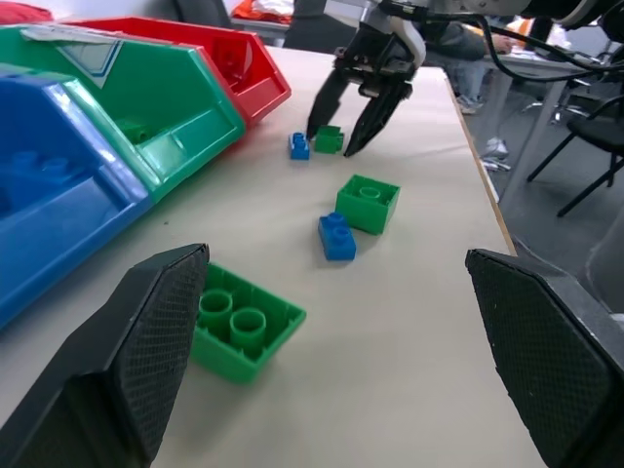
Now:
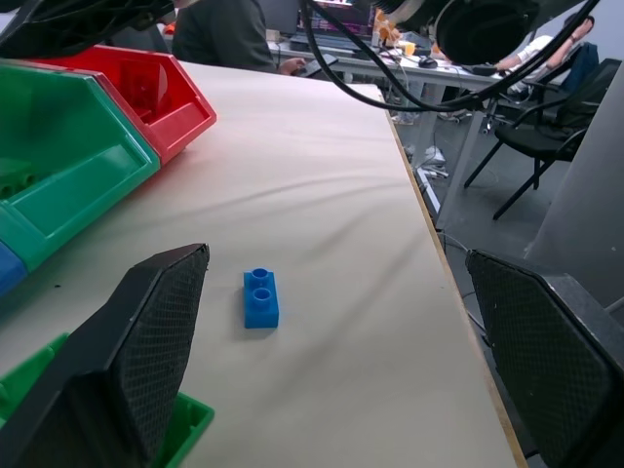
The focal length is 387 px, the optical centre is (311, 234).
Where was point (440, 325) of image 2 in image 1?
hidden
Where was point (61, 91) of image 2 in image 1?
[170, 61]
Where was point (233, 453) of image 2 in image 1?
[316, 354]
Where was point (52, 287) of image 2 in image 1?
[162, 223]
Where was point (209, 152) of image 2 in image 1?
[283, 124]
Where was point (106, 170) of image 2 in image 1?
[206, 129]
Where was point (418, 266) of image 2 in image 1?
[479, 231]
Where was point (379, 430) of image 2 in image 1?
[439, 353]
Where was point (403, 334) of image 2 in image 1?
[462, 285]
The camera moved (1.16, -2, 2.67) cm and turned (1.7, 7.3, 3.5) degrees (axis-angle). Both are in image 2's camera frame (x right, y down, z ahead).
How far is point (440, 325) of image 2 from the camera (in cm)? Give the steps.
Match in image 1: hidden, so can't triangulate
Estimated depth ≈ 19.9 cm
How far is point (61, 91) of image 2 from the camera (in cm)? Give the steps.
Match in image 1: (170, 61)
Lens distortion: small
Corrected for the turn = (170, 61) rotated by (-1.7, -7.3, -3.5) degrees = (103, 76)
Disparity in x = 103 − 61 = 42 px
Pixels from centre = 103 − 311 = -208 px
Depth = (focal length × move right − pixels from centre × move ahead) ÷ disparity = (387 × 1.16 − (-208) × 2.67) ÷ 42 = (448.92 − (-555.36)) ÷ 42 = 1004.28 ÷ 42 = 23.9 cm
